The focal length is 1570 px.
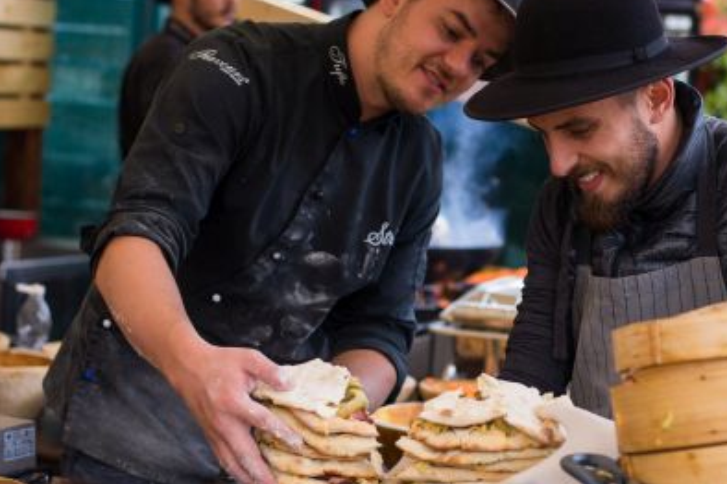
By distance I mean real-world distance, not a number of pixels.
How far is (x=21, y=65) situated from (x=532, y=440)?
21.5ft

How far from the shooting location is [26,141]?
8830mm

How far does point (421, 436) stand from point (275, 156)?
948 millimetres

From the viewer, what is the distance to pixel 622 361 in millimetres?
2109

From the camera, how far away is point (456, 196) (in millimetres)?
7006

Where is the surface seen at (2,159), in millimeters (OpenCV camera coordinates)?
(-2037, -464, 8833)

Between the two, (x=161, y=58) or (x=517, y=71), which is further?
(x=161, y=58)

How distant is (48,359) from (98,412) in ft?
4.77

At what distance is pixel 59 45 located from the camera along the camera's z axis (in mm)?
8803

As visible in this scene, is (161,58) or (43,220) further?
(43,220)

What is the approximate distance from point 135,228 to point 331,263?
0.68m

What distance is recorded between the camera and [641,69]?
2817 millimetres

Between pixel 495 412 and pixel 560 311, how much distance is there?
68 cm

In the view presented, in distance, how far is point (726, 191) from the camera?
294 cm

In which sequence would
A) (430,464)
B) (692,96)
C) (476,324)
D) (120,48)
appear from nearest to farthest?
(430,464) → (692,96) → (476,324) → (120,48)

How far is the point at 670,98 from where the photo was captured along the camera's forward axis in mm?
3025

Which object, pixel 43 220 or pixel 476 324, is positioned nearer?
pixel 476 324

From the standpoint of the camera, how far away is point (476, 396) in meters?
2.67

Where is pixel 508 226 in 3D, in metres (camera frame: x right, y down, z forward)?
(0.65, -0.07, 7.10)

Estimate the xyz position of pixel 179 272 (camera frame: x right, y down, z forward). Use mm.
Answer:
(-398, 66, 3398)

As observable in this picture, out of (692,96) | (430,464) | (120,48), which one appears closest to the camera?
(430,464)

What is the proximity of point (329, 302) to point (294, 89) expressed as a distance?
1.56 feet

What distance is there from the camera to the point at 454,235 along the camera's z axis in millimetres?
6694
